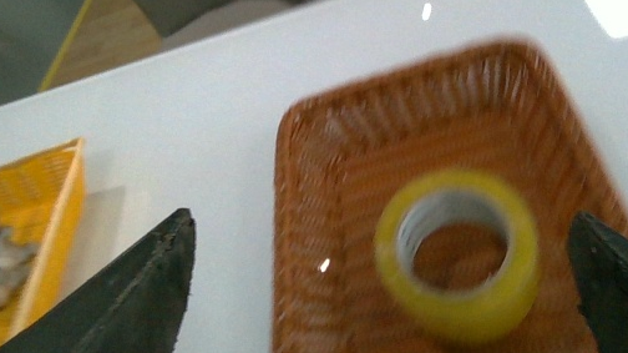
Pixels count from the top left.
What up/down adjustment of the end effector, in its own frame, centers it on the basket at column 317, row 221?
22.4 cm down

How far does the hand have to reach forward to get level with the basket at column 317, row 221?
about 24.7 cm

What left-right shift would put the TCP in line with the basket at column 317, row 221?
3.0 cm left

